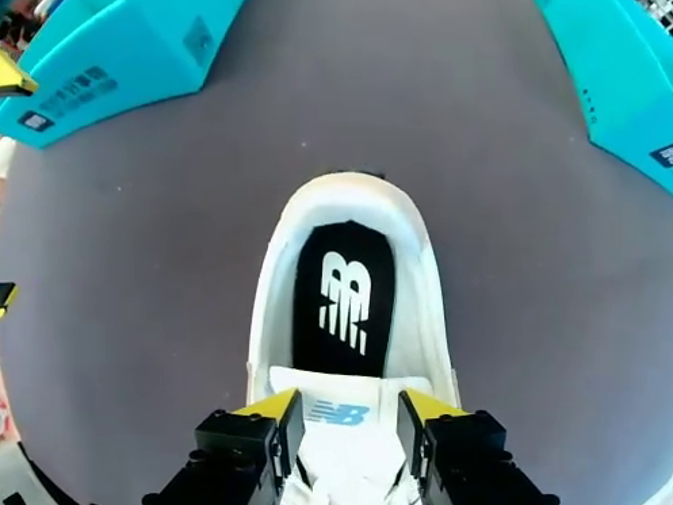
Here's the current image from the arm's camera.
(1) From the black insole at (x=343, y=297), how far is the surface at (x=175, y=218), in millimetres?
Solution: About 163 millimetres, straight-line.
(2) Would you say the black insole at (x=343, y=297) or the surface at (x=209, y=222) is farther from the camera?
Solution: That would be the surface at (x=209, y=222).
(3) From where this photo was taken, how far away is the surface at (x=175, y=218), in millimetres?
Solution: Depth: 217 millimetres.
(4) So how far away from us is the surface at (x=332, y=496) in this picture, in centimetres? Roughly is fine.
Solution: The surface at (x=332, y=496) sits about 13 centimetres away.
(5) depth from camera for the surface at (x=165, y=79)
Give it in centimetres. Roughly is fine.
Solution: I'd say 20 centimetres.
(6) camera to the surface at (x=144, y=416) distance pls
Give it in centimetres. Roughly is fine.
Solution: 20 centimetres from the camera.
